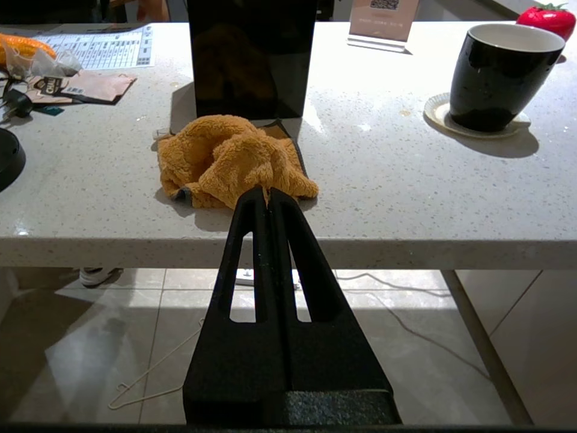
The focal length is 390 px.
Question: Which way should the cup slide to reach the nearer side edge of the photo, left or right?
Answer: right

Question: Which way should a virtual pan shift the view, left or right, so that the cup drifts toward the edge?
Answer: left

